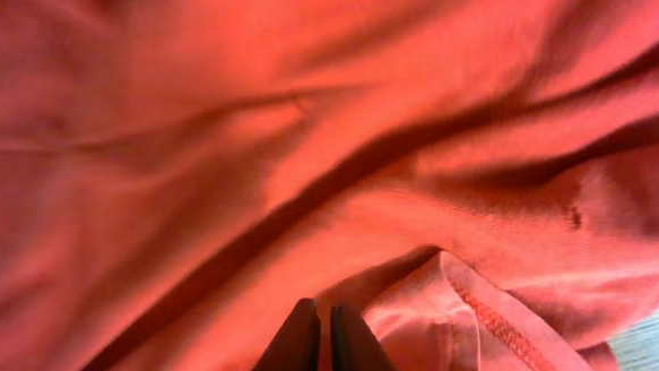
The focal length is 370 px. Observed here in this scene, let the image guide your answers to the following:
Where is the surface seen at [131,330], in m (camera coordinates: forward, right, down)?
(0.177, -0.097, 0.071)

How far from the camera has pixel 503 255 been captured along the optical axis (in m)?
0.129

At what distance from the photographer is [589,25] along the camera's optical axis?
0.111 meters

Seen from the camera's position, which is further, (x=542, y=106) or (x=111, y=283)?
(x=111, y=283)

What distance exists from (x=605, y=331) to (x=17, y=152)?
252mm

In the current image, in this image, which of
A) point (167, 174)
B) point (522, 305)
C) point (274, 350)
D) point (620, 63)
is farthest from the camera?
point (167, 174)

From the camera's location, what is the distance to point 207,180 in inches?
5.97

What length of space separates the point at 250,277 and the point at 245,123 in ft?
0.208

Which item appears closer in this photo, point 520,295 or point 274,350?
point 274,350

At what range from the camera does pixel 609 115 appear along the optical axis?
4.63 inches

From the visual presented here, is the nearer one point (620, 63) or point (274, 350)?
point (274, 350)

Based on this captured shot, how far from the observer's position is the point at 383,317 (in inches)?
5.76

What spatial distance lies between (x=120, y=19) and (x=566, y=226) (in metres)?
0.173

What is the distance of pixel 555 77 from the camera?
118 mm

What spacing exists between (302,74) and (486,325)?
11.6 cm

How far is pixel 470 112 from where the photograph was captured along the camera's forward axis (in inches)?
4.99

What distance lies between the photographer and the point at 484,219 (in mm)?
126

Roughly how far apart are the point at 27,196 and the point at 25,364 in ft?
0.300

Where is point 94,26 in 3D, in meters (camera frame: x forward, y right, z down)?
(0.138, -0.090, -0.061)

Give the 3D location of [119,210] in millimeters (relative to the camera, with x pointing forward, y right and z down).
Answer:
(165, -96, 12)

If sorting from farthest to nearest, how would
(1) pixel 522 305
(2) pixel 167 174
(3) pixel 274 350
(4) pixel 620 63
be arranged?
(2) pixel 167 174, (1) pixel 522 305, (4) pixel 620 63, (3) pixel 274 350

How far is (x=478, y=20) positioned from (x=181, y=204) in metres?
0.133

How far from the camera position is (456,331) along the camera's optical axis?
0.143 meters
